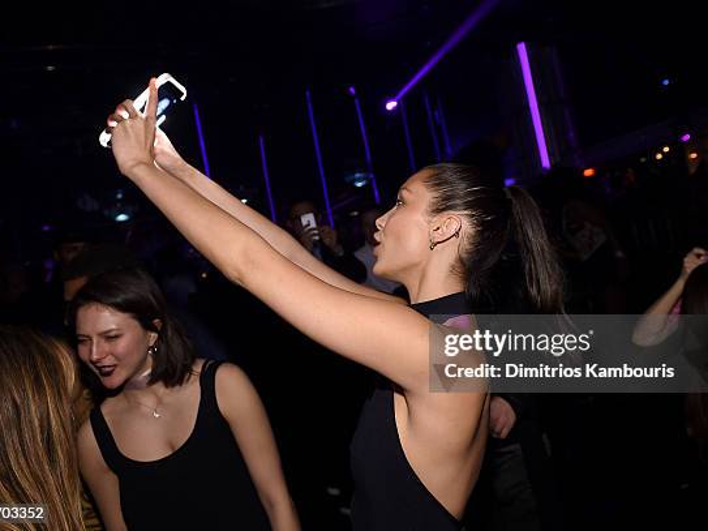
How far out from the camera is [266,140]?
7.50 m

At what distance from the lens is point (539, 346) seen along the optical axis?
2330mm

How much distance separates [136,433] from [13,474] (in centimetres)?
70

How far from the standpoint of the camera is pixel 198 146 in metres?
7.07

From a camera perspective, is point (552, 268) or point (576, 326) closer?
point (552, 268)

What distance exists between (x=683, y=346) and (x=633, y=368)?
1.30 feet

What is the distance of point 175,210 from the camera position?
1.10 meters

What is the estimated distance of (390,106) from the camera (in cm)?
840

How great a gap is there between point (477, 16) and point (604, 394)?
373cm

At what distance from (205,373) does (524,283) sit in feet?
4.05

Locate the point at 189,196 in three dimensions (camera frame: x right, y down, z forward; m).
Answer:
(-0.30, -0.12, 1.13)

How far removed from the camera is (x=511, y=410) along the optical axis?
83.5 inches

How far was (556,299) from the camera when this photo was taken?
6.60ft

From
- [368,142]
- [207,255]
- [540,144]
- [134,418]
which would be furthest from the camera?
[368,142]

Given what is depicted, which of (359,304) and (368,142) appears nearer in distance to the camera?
(359,304)

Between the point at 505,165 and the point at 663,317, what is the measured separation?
5.58 m

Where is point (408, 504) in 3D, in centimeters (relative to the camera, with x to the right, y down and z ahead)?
(11, 48, 127)

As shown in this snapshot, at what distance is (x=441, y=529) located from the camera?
1.25m

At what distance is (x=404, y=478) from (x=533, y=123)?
19.9 feet

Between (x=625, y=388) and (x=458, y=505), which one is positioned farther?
(x=625, y=388)

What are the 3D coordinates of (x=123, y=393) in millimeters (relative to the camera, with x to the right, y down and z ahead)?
(-714, 395, 1936)

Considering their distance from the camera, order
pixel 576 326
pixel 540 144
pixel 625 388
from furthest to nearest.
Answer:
pixel 540 144, pixel 625 388, pixel 576 326

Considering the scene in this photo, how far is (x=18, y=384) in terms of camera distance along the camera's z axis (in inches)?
46.1
